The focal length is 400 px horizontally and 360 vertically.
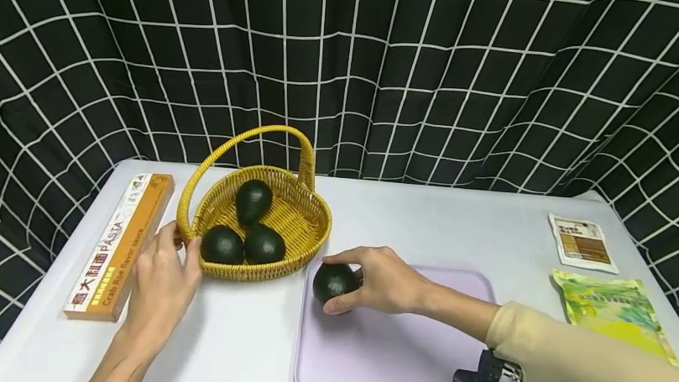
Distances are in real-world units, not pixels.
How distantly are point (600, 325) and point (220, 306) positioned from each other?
554mm

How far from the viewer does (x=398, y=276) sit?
0.47 metres

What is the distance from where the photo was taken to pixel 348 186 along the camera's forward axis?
81.4 centimetres

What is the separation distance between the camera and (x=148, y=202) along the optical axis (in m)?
0.69

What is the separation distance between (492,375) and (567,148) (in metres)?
0.49

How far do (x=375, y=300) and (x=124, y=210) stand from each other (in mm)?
458

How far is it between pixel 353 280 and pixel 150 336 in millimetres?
249

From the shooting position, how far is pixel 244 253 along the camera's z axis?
2.090ft

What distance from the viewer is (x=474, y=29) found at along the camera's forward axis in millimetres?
529

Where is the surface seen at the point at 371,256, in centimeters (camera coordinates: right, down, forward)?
(3.9, 8.8, 50.2)

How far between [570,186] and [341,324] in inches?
23.57

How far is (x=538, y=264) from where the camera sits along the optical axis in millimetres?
706

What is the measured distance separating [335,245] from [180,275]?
29.1 cm

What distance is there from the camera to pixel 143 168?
0.77m

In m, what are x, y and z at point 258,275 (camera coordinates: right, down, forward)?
(-0.123, 0.141, 0.624)

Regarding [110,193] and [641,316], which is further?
[110,193]

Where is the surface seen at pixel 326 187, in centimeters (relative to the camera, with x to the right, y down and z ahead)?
(-2.6, -0.9, 80.6)

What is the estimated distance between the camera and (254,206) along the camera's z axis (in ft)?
2.22

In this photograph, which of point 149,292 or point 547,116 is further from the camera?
point 547,116

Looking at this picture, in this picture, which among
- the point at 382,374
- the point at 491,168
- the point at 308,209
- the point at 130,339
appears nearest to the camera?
the point at 130,339

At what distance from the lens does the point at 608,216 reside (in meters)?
0.80

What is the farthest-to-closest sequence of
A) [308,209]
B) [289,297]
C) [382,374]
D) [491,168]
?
[491,168], [308,209], [289,297], [382,374]

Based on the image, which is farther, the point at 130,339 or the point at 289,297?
the point at 289,297
